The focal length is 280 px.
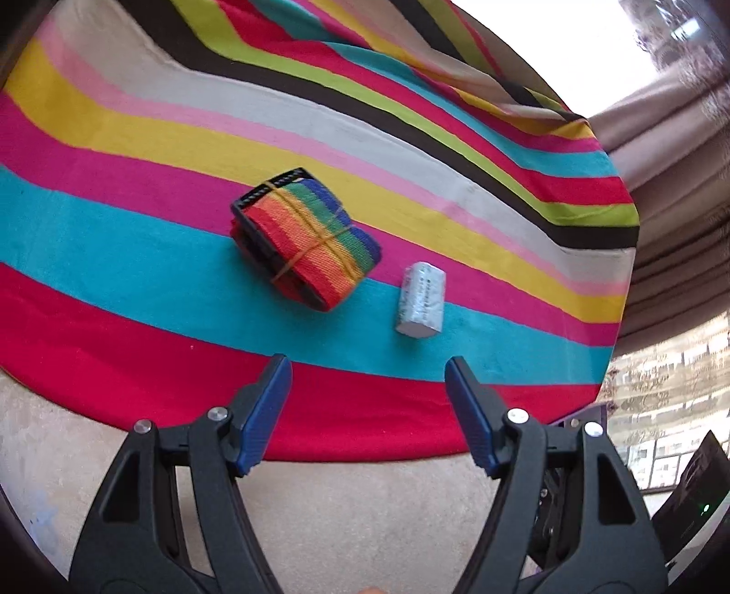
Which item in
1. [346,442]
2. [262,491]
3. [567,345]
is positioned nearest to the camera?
[262,491]

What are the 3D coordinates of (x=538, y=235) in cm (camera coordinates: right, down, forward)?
(25.5, -7.4, 36.2)

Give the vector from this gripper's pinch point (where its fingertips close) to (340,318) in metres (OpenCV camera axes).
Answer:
(-0.018, -0.014, 0.041)

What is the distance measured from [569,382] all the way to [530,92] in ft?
1.790

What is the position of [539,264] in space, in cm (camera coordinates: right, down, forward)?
(23.3, -2.8, 33.1)

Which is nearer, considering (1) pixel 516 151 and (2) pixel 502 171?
(2) pixel 502 171

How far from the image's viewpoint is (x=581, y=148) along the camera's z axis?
1.328 ft

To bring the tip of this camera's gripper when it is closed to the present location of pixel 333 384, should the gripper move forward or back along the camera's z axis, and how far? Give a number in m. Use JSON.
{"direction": "forward", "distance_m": 0.025}

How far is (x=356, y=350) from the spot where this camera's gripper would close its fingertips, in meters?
0.041

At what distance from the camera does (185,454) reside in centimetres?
6.1

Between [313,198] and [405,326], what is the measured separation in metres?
0.097

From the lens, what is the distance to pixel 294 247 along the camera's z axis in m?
0.136

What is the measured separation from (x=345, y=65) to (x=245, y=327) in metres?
0.347

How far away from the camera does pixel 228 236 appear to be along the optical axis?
0.154 metres

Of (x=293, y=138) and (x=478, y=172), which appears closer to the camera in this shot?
(x=293, y=138)

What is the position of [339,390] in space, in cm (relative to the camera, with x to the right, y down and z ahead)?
(-1.7, 6.2, 15.6)

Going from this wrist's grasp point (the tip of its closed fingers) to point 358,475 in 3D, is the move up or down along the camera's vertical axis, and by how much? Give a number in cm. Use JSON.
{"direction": "down", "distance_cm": 7.7}

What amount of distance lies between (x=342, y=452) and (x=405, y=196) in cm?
20.5

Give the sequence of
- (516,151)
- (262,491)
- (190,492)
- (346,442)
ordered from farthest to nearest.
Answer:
(516,151), (346,442), (262,491), (190,492)

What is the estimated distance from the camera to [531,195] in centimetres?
40.6

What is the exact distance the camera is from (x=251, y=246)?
142mm

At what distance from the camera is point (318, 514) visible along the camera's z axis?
0.380 feet

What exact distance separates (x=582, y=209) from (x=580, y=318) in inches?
7.88

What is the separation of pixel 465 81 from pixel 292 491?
1.909 feet

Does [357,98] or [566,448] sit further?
[357,98]

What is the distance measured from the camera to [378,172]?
0.763 feet

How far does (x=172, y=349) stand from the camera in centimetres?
11.9
